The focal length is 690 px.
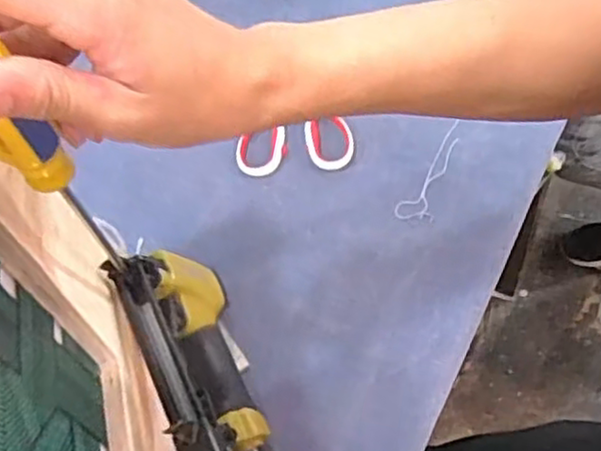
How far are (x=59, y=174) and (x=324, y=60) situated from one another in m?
0.139

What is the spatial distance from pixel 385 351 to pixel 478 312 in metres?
0.095

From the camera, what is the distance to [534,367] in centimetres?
142.4

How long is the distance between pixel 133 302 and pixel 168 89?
0.280m

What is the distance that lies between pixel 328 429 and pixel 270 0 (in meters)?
0.624

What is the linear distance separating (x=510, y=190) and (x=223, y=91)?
1.499ft

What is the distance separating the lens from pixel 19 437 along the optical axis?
356 mm

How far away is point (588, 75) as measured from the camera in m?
0.375

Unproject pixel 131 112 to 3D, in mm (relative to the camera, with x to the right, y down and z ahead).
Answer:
(-66, -45, 289)

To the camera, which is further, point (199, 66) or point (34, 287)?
point (34, 287)

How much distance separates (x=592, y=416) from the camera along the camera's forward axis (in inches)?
52.54

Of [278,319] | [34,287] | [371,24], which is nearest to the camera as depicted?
[371,24]

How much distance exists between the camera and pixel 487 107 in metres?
0.386

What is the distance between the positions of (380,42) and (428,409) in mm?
344

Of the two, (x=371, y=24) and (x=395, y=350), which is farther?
(x=395, y=350)

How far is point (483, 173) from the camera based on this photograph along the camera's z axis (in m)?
0.701

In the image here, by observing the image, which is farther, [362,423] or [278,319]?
[278,319]

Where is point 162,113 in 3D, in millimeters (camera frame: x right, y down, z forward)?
(-54, -46, 296)

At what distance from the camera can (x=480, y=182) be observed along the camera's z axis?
697 mm

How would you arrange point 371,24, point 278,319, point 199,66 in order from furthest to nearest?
point 278,319, point 371,24, point 199,66

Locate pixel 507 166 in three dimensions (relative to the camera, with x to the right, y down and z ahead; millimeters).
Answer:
(217, -61, 701)

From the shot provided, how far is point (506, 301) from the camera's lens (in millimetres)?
1525

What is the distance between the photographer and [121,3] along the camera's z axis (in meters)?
0.273
